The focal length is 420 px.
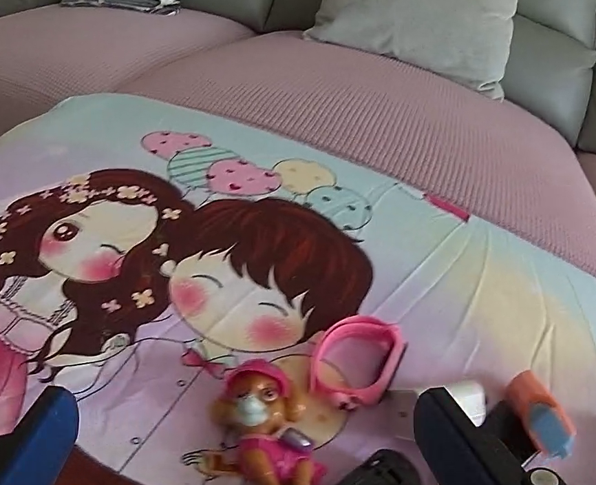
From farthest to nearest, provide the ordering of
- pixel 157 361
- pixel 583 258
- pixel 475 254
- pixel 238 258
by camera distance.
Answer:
pixel 583 258 → pixel 475 254 → pixel 238 258 → pixel 157 361

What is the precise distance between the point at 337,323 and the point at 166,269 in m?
0.116

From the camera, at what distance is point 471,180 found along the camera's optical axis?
0.464m

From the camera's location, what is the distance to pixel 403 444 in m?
0.214

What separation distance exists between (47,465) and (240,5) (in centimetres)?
106.4

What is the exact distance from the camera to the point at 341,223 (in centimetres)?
33.6

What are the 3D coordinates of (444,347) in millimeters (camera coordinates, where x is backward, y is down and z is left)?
(-266, 68, -99)

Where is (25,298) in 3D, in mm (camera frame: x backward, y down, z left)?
(-229, 34, 174)

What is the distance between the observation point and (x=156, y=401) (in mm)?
206

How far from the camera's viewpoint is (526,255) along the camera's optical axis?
1.207 feet

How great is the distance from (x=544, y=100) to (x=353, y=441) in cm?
87.2

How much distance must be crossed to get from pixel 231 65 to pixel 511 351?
0.539m

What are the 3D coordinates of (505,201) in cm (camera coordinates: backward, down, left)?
(-45.3, -5.1, -24.4)

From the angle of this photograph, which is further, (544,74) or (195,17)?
(195,17)

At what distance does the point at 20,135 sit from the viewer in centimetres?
36.5

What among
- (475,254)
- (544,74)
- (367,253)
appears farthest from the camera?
(544,74)

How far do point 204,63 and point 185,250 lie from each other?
43.0cm

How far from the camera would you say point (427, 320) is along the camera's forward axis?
0.280 m

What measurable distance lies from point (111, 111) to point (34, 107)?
0.293 meters

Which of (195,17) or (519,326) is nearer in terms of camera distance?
(519,326)

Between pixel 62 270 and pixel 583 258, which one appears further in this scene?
pixel 583 258

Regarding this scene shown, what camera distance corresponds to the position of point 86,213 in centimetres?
28.9

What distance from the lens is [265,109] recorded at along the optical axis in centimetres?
50.3
